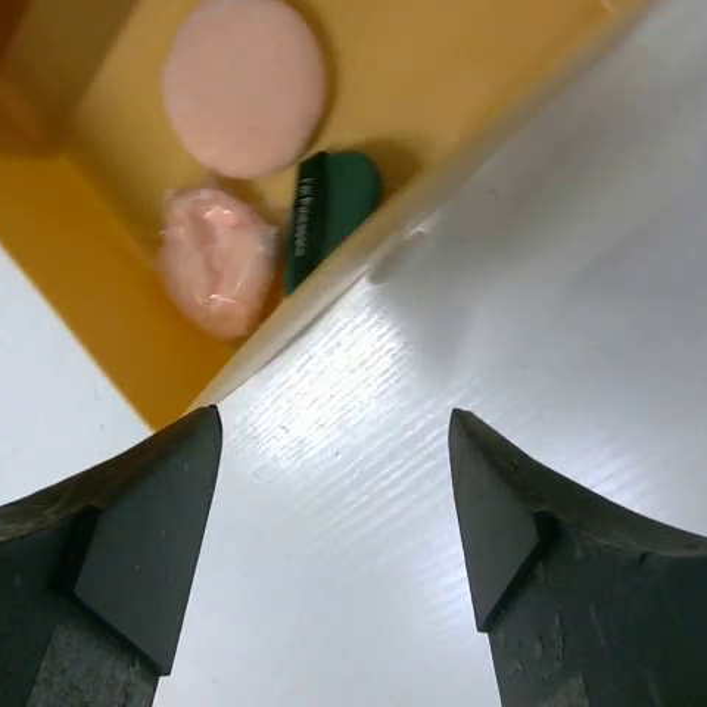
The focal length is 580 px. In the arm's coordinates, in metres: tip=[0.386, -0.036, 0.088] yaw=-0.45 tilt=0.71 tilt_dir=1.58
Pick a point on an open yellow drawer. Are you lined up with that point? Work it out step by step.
Open yellow drawer: pixel (460, 59)
Spot straight below the gripper: (409, 356)
Gap right in the image ≈ 0.016 m
Gap up in the image ≈ 0.099 m
Image right, in the arm's axes = (cos(yaw), sin(yaw)) = (cos(-0.45), sin(-0.45)) = (0.900, -0.435)
Image up, in the arm's axes = (-sin(yaw), cos(yaw)) = (0.435, 0.900)
Move = gap right × image right + gap up × image up = 0.016 × (0.900, -0.435) + 0.099 × (0.435, 0.900) = (0.057, 0.082) m
Target = tip + move = (0.386, -0.036) + (0.057, 0.082) = (0.443, 0.046) m
Distance to move = √(0.057² + 0.082²) = 0.100 m
Lined up (within 0.02 m)? 0.100 ≥ 0.02, so no
